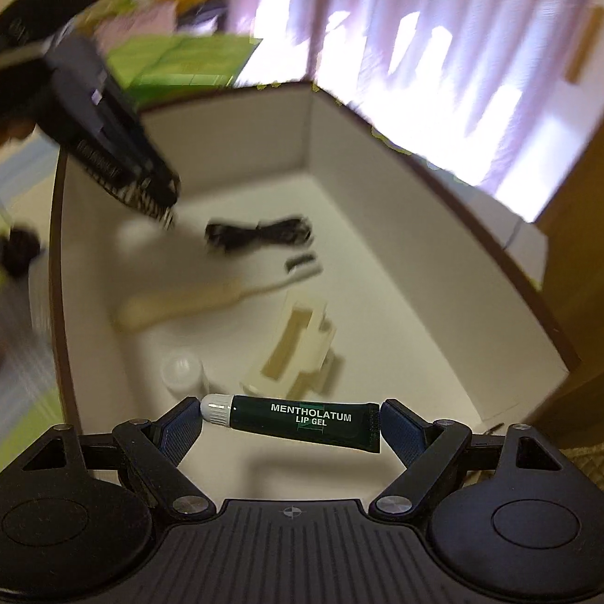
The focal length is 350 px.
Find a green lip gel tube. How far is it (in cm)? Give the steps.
Location: (302, 421)
Edges: (202, 417), (379, 428)
Size in pixels = √((379 - 202)² + (428 - 417)²) = 177 px
True size ≈ 7.1 cm
Distance = focal length × true size / size in pixels = 350 × 7.1 / 177 = 14.0 cm
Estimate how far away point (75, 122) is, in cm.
11.9
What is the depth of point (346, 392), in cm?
24.5
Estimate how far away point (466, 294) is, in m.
0.221
